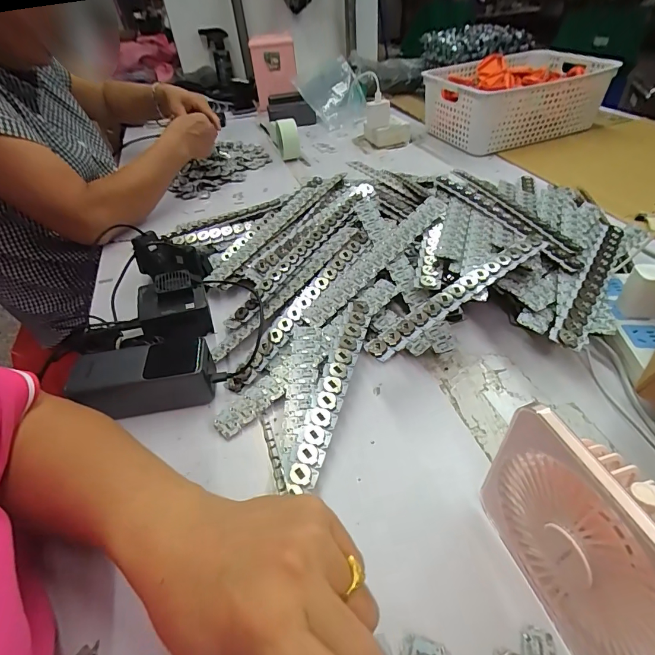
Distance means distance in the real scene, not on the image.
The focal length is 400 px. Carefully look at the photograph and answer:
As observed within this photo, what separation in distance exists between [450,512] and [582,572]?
10.8 centimetres

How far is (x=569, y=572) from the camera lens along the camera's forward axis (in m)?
0.23

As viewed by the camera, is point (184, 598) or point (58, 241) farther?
point (58, 241)

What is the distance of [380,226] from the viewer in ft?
1.72

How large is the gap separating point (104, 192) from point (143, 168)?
77 millimetres

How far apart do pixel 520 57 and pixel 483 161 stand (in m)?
0.31

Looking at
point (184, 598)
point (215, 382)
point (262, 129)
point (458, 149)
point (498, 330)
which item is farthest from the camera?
point (262, 129)

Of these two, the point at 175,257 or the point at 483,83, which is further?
the point at 483,83

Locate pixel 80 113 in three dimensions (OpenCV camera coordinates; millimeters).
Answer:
(-528, -458, 847)

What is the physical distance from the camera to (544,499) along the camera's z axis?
0.810 feet

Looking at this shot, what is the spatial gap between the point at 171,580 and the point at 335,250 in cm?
41.2

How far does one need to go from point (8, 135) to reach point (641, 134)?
1.15 m

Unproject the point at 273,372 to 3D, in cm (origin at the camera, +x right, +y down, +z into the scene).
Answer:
(-5.8, 4.8, 41.9)

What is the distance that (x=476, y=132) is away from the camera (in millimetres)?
811

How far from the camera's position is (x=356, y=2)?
112.7 centimetres

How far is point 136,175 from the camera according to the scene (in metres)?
0.68

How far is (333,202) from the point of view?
0.61 m

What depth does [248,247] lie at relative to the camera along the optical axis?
0.57m

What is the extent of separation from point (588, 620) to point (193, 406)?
35.2 cm

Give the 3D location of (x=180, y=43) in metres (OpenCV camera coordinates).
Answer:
(-0.670, -1.293, 1.797)

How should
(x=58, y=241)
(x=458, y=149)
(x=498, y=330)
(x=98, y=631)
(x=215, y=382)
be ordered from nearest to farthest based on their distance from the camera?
1. (x=98, y=631)
2. (x=215, y=382)
3. (x=498, y=330)
4. (x=58, y=241)
5. (x=458, y=149)

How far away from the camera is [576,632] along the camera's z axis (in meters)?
0.24

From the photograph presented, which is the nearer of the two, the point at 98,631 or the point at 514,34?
the point at 98,631
